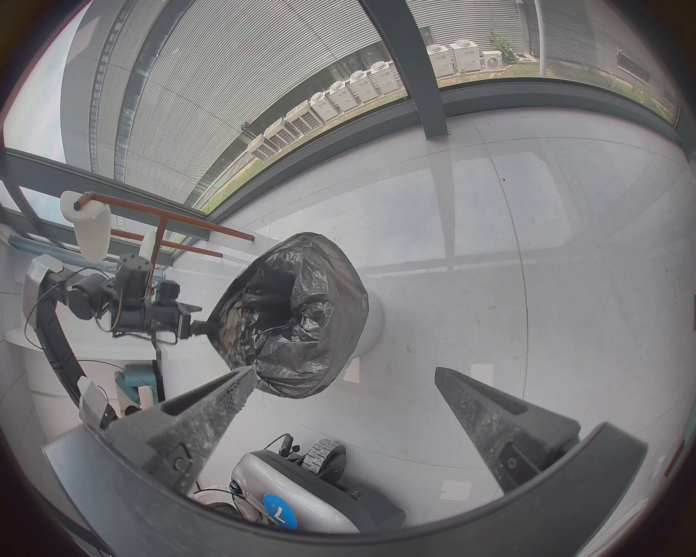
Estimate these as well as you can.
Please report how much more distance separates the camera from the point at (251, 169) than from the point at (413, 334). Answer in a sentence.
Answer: The depth gap between the point at (413, 334) and the farther point at (251, 169) is 32.7 cm.
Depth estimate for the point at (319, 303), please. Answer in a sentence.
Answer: The distance from the camera to the point at (319, 303) is 23.2 cm.
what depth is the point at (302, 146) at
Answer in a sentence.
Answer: Measured from the camera, the point at (302, 146) is 62.5 cm away.
